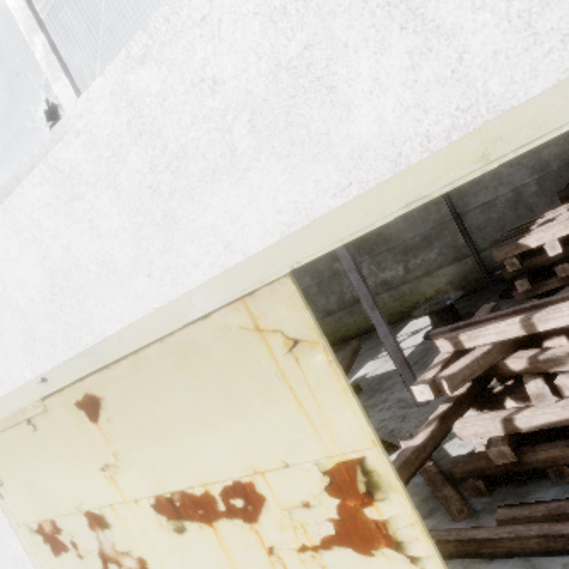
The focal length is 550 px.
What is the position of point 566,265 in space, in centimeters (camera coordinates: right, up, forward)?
(520, 32, 1065)

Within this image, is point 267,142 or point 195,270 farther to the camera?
point 195,270

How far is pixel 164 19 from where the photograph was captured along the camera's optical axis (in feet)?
6.35

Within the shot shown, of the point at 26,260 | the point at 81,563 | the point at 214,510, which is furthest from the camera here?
the point at 81,563

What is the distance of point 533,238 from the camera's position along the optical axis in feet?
36.1

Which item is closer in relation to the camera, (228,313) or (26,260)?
(228,313)

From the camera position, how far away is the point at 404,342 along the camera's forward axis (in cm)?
1657

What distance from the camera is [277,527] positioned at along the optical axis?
228cm

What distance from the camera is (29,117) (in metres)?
9.92

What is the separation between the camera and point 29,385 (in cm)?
289

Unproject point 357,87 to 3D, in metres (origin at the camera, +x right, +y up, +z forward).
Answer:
(0.21, 0.57, 1.63)

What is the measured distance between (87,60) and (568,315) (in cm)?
831

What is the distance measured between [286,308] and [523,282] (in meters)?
10.3

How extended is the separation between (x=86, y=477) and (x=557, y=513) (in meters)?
5.12

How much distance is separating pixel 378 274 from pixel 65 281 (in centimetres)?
1746

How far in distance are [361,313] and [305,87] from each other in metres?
18.8

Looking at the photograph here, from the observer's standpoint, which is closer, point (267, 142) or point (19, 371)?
point (267, 142)

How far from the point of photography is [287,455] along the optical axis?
2.13 m

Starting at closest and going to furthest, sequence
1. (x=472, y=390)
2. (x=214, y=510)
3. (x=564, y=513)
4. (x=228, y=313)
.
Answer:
(x=228, y=313), (x=214, y=510), (x=564, y=513), (x=472, y=390)

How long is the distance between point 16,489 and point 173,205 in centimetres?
241

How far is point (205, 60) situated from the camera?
184 cm

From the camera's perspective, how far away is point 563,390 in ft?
22.0

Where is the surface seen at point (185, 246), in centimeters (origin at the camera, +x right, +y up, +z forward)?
(-39, 14, 212)
